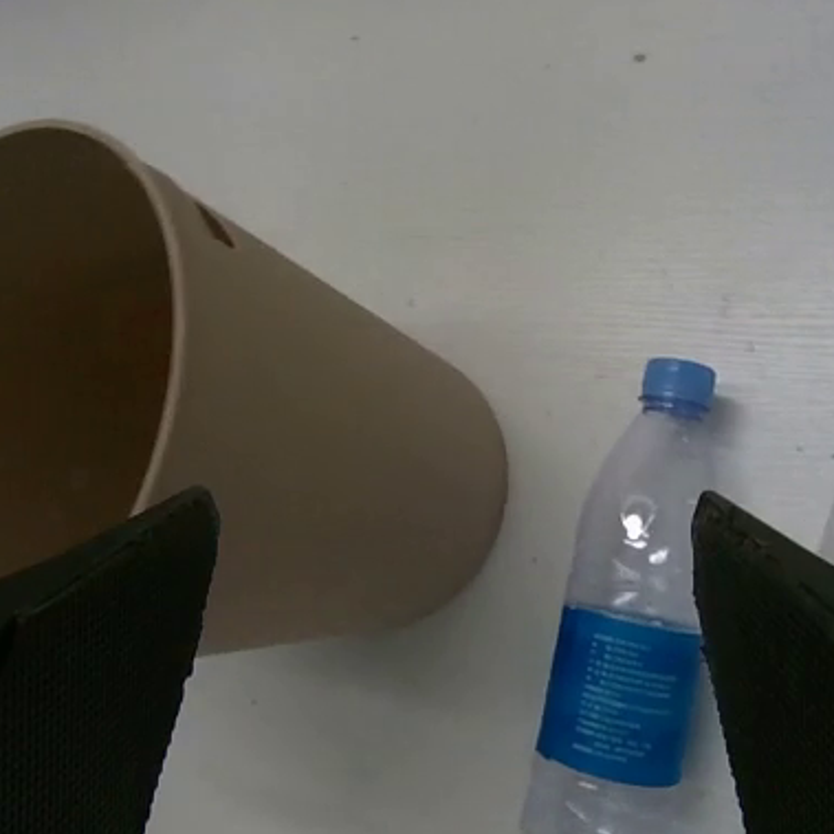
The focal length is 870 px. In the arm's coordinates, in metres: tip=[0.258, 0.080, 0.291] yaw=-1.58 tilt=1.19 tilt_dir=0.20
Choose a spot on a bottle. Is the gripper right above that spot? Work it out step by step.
Bottle: at (608, 766)
Where the gripper would land: (757, 585)
Gap right in the picture ≈ -0.051 m
Gap up in the picture ≈ -0.073 m
Picture right, in the arm's axes = (cos(yaw), sin(yaw)) = (cos(-1.58), sin(-1.58)) = (-0.009, -1.000)
Picture up, in the arm's axes = (-sin(yaw), cos(yaw)) = (1.000, -0.009)
Move = gap right · picture right + gap up · picture up = -0.051 · (-0.009, -1.000) + (-0.073) · (1.000, -0.009) = (-0.073, 0.052) m
Target = tip + move = (0.258, 0.080) + (-0.073, 0.052) = (0.185, 0.132) m
Length of the move = √((-0.073)² + 0.052²) = 0.090 m
Lined up (within 0.02 m)? 0.090 ≥ 0.02, so no
